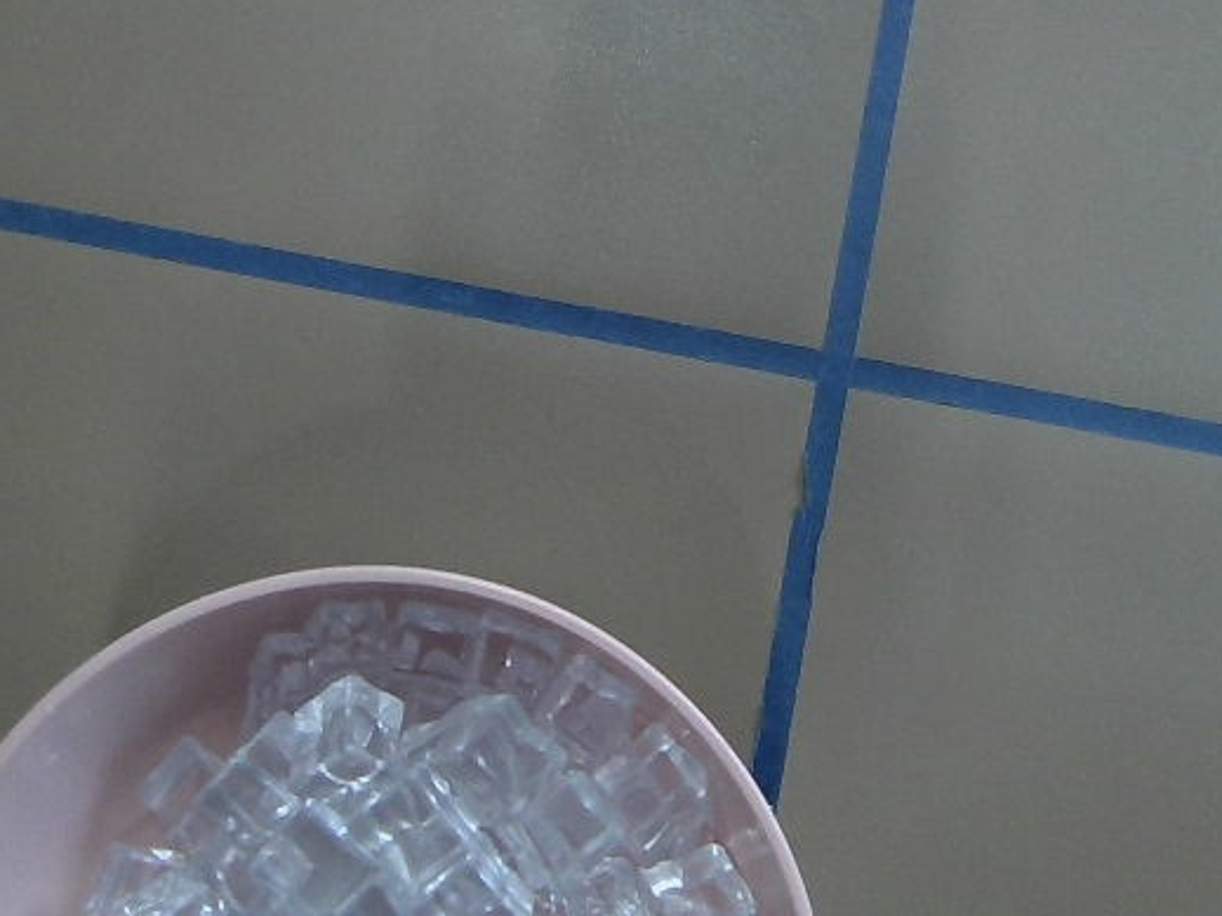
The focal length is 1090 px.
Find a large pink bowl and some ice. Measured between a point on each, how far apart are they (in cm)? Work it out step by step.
Large pink bowl: at (22, 844), depth ≈ 25.9 cm
Ice: at (655, 780), depth ≈ 27.4 cm
Offset across the image ≈ 15.2 cm
Depth offset = 27.4 − 25.9 = 1.5 cm
Distance = √(offset across the image² + depth offset²) = √(15.2² + 1.5²) = 15.3 cm
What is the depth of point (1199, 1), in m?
0.354
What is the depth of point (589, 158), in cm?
34.8
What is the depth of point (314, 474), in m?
0.338
